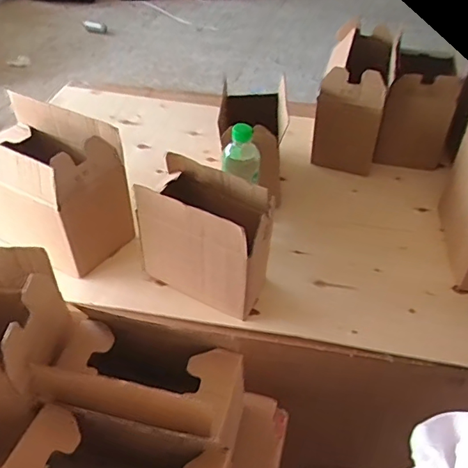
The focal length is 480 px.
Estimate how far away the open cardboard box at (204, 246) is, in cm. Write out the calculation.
Edges: (133, 194), (270, 247)
Actual span ~ 22.5 cm
Apparent span = sqrt((270 - 133)**2 + (247 - 194)**2) = 147 px
Depth = focal length * actual span / apparent span = 480 * 22.5 / 147 = 73.5 cm
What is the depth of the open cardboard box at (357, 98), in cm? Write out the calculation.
Edges: (358, 22), (329, 169)
Actual span ~ 32.3 cm
Apparent span = sqrt((358 - 329)**2 + (169 - 22)**2) = 150 px
Depth = focal length * actual span / apparent span = 480 * 32.3 / 150 = 103.4 cm
